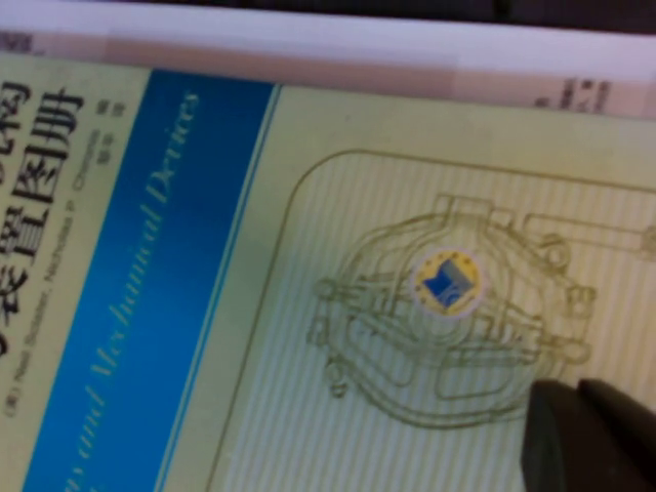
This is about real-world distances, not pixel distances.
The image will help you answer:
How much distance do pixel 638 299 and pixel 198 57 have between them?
6.20 inches

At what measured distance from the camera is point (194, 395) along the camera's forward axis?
0.562 ft

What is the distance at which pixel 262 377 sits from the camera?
166mm

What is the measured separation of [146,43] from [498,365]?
16.4 centimetres

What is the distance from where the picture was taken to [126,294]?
0.18 m

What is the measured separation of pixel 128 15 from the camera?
0.23m

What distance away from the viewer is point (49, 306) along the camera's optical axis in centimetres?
19.2

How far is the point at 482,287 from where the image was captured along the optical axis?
5.99 inches

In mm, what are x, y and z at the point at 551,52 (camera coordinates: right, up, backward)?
(63, 58, -176)

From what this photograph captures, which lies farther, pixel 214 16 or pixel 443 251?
pixel 214 16

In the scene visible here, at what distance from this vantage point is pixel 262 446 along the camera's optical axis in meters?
0.16

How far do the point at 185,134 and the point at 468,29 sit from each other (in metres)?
0.09

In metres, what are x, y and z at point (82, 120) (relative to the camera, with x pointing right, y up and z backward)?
(-0.078, 0.045, -0.200)

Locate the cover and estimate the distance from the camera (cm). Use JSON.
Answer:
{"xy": [338, 309], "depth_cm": 16.3}

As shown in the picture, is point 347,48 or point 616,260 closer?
point 616,260

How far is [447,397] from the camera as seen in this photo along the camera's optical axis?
0.15m

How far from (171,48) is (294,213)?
0.09m
